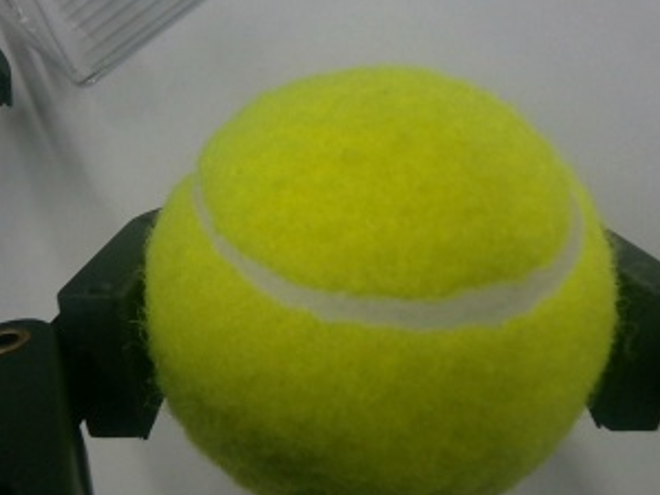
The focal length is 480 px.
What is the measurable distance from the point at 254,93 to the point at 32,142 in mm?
116

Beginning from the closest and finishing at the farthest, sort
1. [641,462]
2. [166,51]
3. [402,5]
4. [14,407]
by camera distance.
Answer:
[14,407], [641,462], [402,5], [166,51]

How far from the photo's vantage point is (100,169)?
0.209m

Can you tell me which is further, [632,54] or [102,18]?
[102,18]

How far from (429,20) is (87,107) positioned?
0.160 metres

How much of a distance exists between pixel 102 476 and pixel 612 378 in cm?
16.2

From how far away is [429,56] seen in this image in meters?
0.184

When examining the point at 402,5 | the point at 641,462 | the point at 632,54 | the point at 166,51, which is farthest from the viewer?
the point at 166,51

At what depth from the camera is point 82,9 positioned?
243 mm

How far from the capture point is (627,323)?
7.4 cm

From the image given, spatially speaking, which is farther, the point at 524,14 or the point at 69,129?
the point at 69,129

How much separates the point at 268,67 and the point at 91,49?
9.7 centimetres

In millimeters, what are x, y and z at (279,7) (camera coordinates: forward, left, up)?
(212, 23, 107)

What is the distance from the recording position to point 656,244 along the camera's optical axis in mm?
143

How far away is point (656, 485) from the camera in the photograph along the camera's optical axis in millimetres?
126

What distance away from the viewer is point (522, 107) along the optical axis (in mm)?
168

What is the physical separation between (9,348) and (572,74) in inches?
7.09

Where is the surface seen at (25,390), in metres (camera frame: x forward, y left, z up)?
(0.060, 0.039, -0.018)

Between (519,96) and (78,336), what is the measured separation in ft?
0.519

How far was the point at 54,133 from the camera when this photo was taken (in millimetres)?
224

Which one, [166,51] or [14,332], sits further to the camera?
[166,51]

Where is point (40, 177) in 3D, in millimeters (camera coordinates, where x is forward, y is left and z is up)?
(217, 133, 32)

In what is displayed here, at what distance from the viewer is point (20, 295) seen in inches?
7.81
